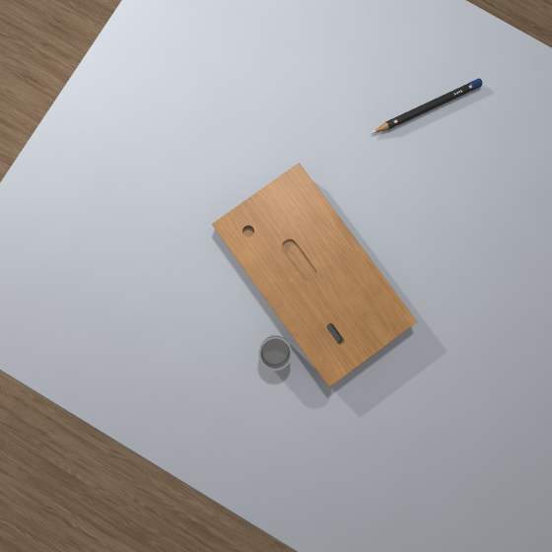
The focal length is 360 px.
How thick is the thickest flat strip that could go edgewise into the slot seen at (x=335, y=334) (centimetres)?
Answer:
0.7
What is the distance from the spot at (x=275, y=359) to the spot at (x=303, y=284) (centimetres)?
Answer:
8.4
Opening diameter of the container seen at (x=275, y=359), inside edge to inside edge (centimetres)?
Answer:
2.9
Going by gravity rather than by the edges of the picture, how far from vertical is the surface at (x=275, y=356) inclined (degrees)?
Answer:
90
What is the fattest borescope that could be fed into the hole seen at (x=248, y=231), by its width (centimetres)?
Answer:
1.2
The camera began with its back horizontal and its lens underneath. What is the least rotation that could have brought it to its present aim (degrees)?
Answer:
4
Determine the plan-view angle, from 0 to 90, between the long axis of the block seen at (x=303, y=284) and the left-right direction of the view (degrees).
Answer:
54
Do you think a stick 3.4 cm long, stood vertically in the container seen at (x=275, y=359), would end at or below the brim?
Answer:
no
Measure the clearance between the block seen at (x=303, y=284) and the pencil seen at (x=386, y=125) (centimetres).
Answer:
9.0
